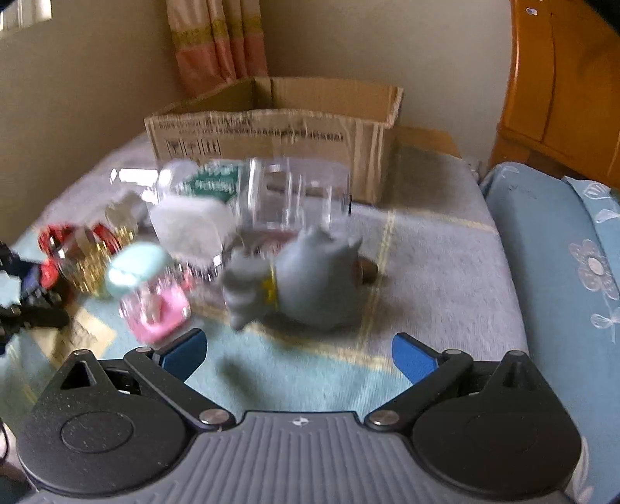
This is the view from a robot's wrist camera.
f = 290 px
(1) Estimate how far from the lens the point at (x=426, y=149) is.
A. 62.8 cm
B. 34.4 cm
Solution: B
(2) Along the camera's optical axis, how much farther is the point at (x=248, y=192) than the point at (x=358, y=392)?
A. 13.6 cm
B. 4.2 cm
C. 7.6 cm
D. 2.3 cm
Solution: B
(3) Is the point at (x=168, y=275) nearer to the camera than the point at (x=523, y=364), or the other way round?
A. the point at (x=168, y=275)
B. the point at (x=523, y=364)
Solution: B
(4) Camera-to-point at (x=144, y=368) range?
A. 15.8 cm
B. 7.4 cm
C. 3.5 cm
Solution: B
(5) What's the range from the camera to the point at (x=389, y=75)?
A. 37.0 cm
B. 71.0 cm
Solution: B
(6) Measure the point at (x=358, y=392) to the point at (x=144, y=368), straight line.
A. 10.5 cm
B. 5.6 cm
Solution: A
